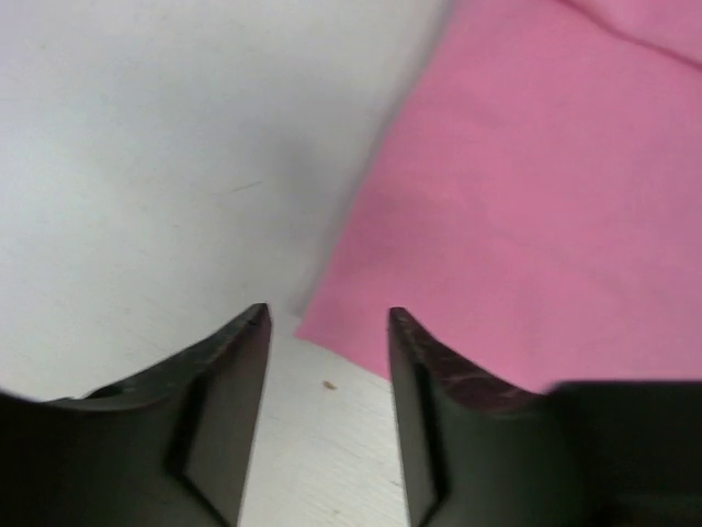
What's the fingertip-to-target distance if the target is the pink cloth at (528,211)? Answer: 0.104 m, roughly.
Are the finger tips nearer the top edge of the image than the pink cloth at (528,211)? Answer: No.
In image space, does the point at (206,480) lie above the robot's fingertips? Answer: No.
